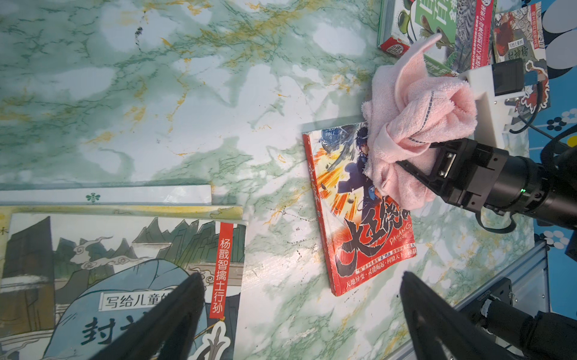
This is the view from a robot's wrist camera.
As the camera sees it, are both 'the gripper isn't left of the book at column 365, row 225' and 'the book isn't right of the gripper' true?
A) yes B) no
Answer: B
Swiping the book away from the gripper: right or left, from the camera's view?
A) right B) left
Answer: A
Is there more horizontal room between the pink cloth at column 419, row 110 and the right edge of the photo than between it and the left edge?
A) yes B) no
Answer: B
